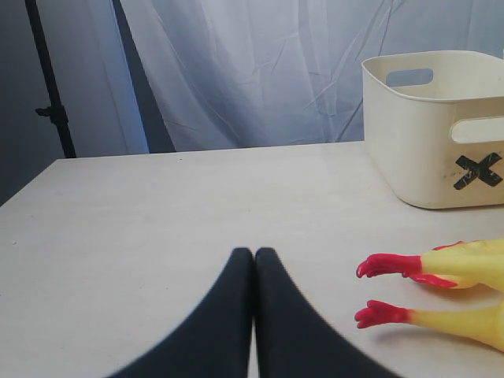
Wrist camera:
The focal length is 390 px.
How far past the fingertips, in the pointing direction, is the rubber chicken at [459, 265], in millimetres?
205
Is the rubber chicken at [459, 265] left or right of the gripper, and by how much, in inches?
right: 7.4
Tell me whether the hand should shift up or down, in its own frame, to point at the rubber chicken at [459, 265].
down
